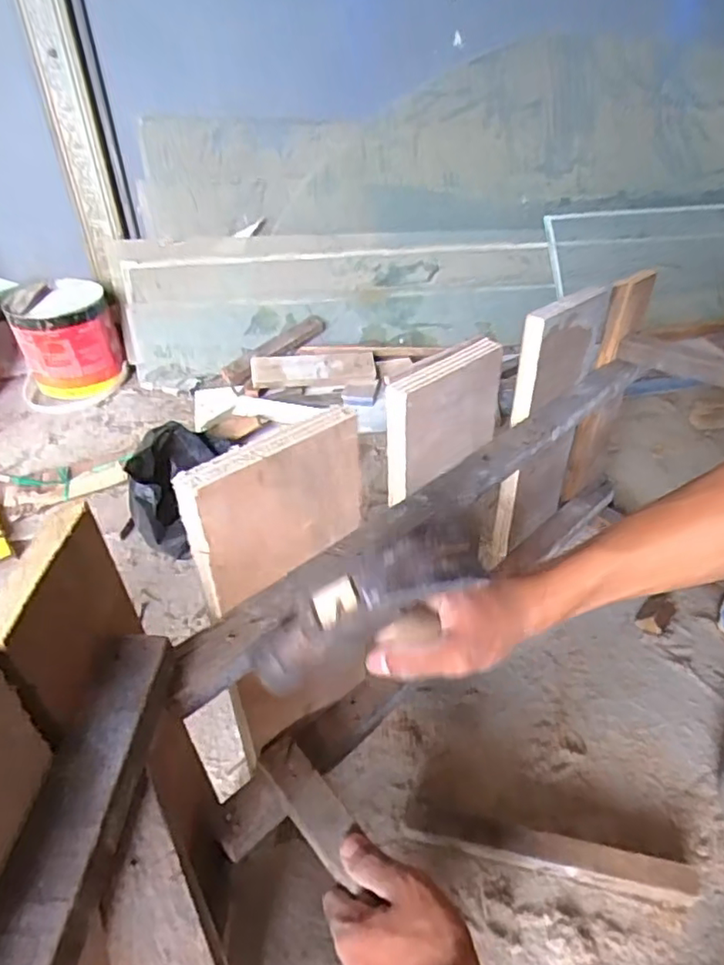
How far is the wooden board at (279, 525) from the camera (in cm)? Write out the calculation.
Opposite edges: (190, 550), (361, 466)
Real size ~ 11.3 cm
Size in the image = sqrt((361 - 190)**2 + (550 - 466)**2) = 191 px
Focal length ~ 590 px
Distance = focal length * real size / size in the image = 590 * 11.3 / 191 = 34.9 cm
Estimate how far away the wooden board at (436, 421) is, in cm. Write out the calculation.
Opposite edges: (498, 343), (389, 504)
Real size ~ 14.9 cm
Size in the image = sqrt((498 - 389)**2 + (504 - 343)**2) = 194 px
Distance = focal length * real size / size in the image = 590 * 14.9 / 194 = 45.3 cm
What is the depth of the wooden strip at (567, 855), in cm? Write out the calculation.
Opposite edges: (403, 821), (700, 891)
Real size ~ 25.2 cm
Size in the image = sqrt((700 - 403)**2 + (891 - 821)**2) = 305 px
Distance = focal length * real size / size in the image = 590 * 25.2 / 305 = 48.7 cm
